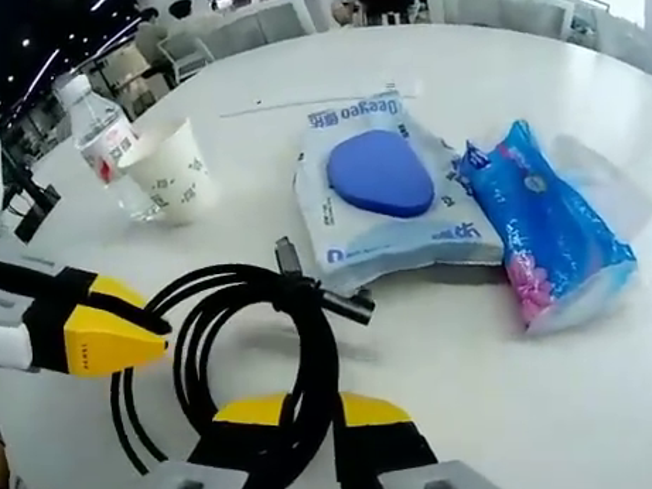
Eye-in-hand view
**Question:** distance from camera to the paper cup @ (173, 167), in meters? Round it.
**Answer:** 0.22 m.

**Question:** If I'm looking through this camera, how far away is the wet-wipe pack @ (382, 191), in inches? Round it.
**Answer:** 8 in.

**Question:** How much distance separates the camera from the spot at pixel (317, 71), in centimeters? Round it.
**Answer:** 49 cm.

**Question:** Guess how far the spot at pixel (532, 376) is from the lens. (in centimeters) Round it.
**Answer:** 12 cm.

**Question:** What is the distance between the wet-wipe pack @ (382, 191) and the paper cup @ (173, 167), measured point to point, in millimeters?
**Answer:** 171 mm.

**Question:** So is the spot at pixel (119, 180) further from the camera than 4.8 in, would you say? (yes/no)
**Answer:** Yes.

